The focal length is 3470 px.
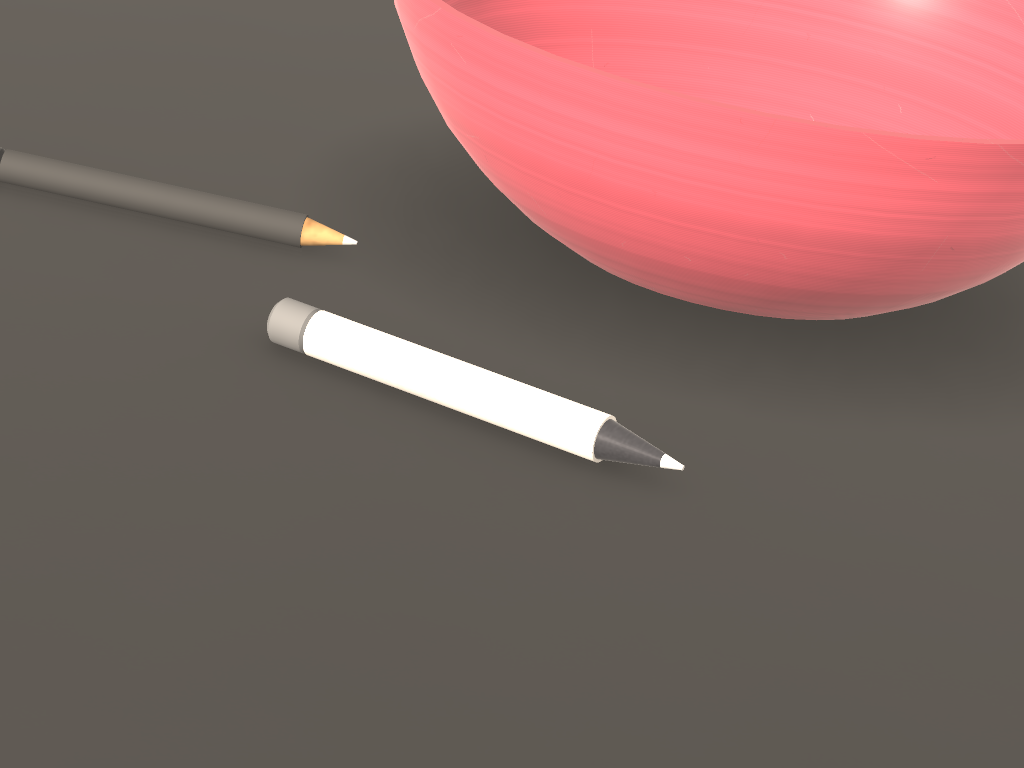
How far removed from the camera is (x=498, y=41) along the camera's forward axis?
721 mm

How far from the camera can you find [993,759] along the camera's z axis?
577mm

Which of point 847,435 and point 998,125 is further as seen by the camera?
point 998,125

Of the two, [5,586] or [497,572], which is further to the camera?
[497,572]

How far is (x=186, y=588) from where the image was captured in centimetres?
58.5

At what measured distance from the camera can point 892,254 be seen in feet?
2.391

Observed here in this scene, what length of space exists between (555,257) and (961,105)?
12.5 cm

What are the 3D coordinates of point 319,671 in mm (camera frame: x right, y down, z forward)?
(-31, 47, 564)

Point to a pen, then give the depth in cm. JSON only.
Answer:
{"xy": [460, 386], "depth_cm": 67.6}

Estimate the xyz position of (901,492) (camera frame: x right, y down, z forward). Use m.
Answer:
(0.077, 0.021, 0.682)

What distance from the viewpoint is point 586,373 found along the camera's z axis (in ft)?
2.344

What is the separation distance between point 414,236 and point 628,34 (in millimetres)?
108

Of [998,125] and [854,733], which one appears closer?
[854,733]

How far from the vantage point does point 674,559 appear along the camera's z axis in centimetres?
63.2

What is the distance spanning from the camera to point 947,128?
2.769 feet

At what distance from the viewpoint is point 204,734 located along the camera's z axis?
0.537 metres

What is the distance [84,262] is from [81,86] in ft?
0.408

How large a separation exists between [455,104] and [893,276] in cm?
10.2
